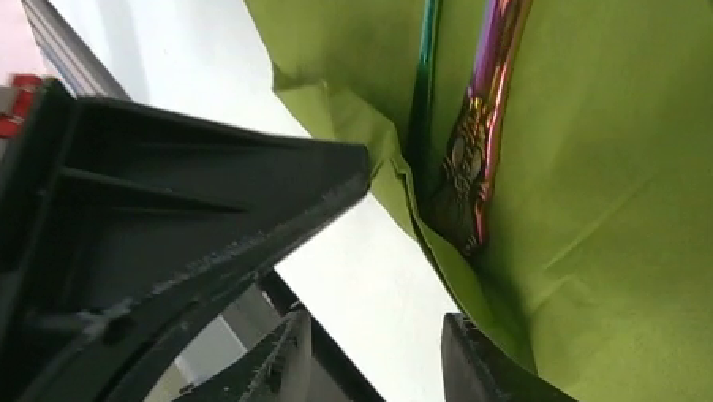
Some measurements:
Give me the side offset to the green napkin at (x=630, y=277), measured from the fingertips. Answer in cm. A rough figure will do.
That's 7cm right.
